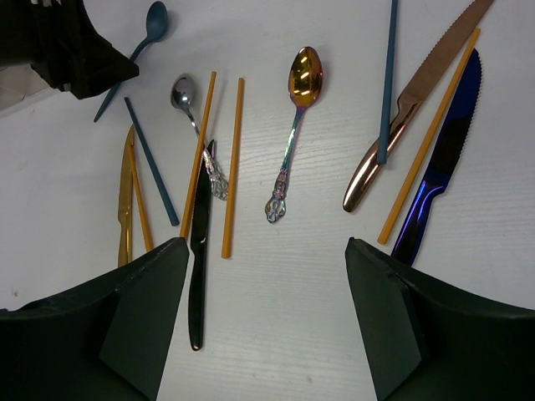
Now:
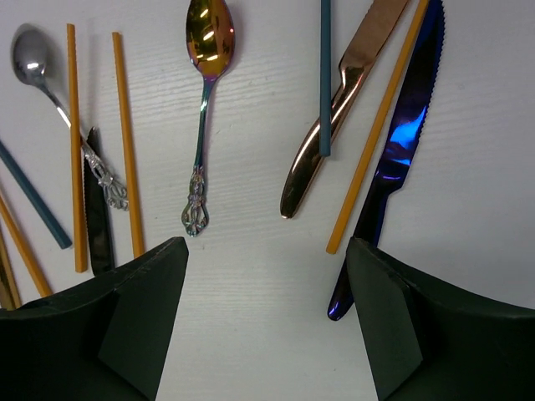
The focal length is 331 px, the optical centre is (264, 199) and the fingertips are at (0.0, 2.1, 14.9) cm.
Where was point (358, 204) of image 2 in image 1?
[406, 205]
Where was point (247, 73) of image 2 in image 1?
[329, 105]
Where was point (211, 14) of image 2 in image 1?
[308, 60]
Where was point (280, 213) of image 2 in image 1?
[343, 209]
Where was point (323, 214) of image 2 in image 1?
[377, 211]
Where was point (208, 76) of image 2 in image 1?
[300, 106]
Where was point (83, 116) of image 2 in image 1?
[208, 132]
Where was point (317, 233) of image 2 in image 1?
[371, 226]
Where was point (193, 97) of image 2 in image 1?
[287, 121]
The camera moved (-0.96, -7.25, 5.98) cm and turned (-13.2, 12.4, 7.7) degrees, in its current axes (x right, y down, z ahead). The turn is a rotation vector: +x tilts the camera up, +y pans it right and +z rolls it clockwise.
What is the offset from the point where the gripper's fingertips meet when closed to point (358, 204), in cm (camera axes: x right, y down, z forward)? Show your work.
In image 1: (406, 205)
Lens distortion: small
Without the rotation = (406, 205) rotated by (13.2, -12.4, -7.7) degrees = (324, 116)
Shift in y = 116 − 204 = -88 px
Pixels from centre = 116 − 199 = -83 px
Depth = (focal length × move down − pixels from centre × move ahead) / shift = (331 × (-7.25) − (-83) × 5.98) / (-88) = (-2399.75 − (-496.34)) / (-88) = -1903.41 / (-88) = 21.6 cm
Right of the camera = (x − centre x) × depth / focal length = (358 − 264) × 21.6 / 331 = 6.1 cm
Down from the camera = (y − centre y) × depth / focal length = (204 − 199) × 21.6 / 331 = 0.3 cm
Offset = (right, down, depth) − fingertips = (6.1, 0.3, 21.6) − (0.0, 2.1, 14.9) = (6.1, -1.8, 6.7) cm
Between the fingers? no
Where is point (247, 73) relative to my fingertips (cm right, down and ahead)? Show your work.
In image 1: (329, 105)
Lens distortion: small
Without the rotation = (329, 105) rotated by (13.2, -12.4, -7.7) degrees = (240, 13)
Shift in y = 13 − 73 = -60 px
Pixels from centre = 13 − 199 = -186 px
Depth = (focal length × move down − pixels from centre × move ahead) / shift = (331 × (-7.25) − (-186) × 5.98) / (-60) = (-2399.75 − (-1112.28)) / (-60) = -1287.47 / (-60) = 21.5 cm
Right of the camera = (x − centre x) × depth / focal length = (247 − 264) × 21.5 / 331 = -1.1 cm
Down from the camera = (y − centre y) × depth / focal length = (73 − 199) × 21.5 / 331 = -8.2 cm
Offset = (right, down, depth) − fingertips = (-1.1, -8.2, 21.5) − (0.0, 2.1, 14.9) = (-1.1, -10.3, 6.6) cm
Between the fingers? no
